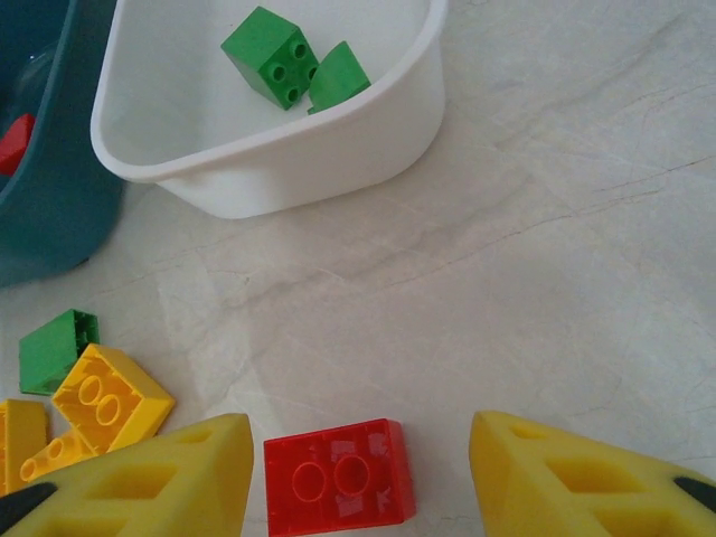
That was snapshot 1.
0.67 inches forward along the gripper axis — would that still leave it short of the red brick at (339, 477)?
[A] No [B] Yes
B
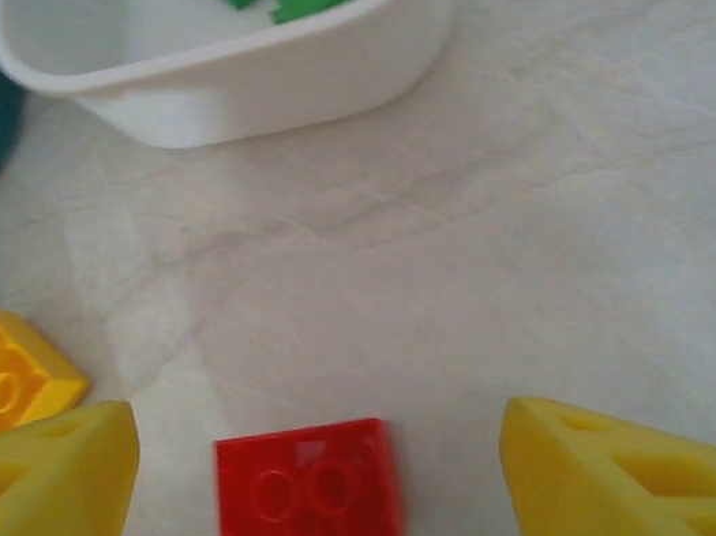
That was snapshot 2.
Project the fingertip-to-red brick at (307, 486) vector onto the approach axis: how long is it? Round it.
1 inch
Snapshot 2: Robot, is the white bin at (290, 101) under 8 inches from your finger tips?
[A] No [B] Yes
B
